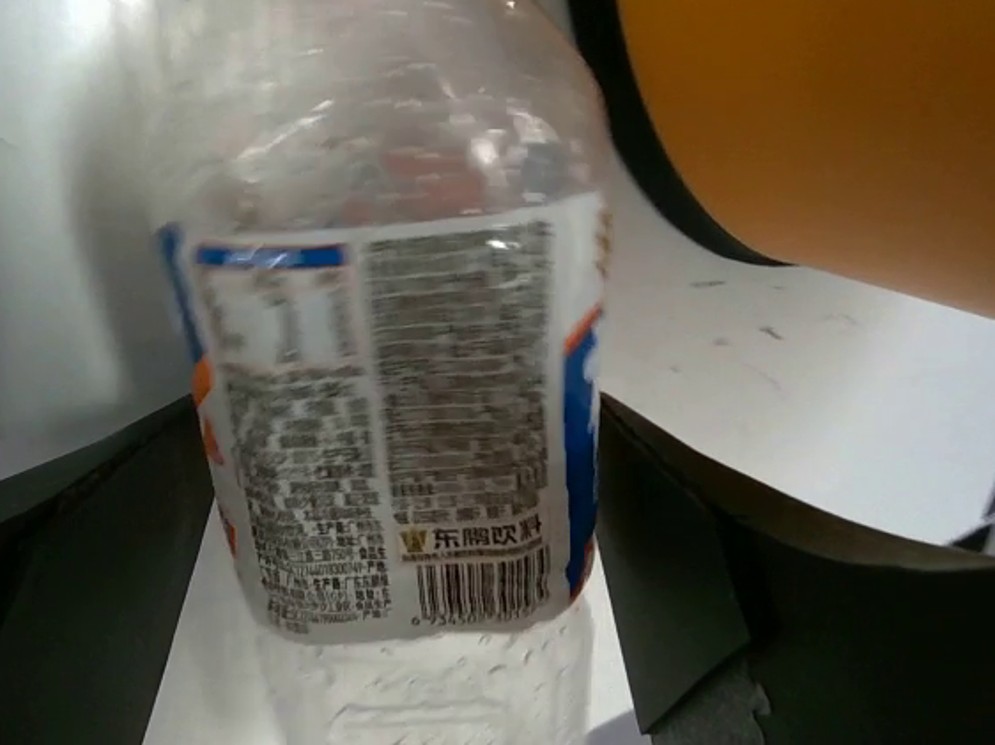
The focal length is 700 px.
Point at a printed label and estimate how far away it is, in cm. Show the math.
Position in the image: (395, 383)
Edges: (206, 439), (596, 407)
Apparent span = √((596 − 206)² + (439 − 407)²) = 391 px
Physical span ≈ 6.0 cm
Distance from the camera = focal length × physical span ÷ apparent span = 700 × 6.0 ÷ 391 = 10.7 cm
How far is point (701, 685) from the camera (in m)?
0.086
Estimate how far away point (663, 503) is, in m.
0.100
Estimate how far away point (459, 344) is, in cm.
9.9
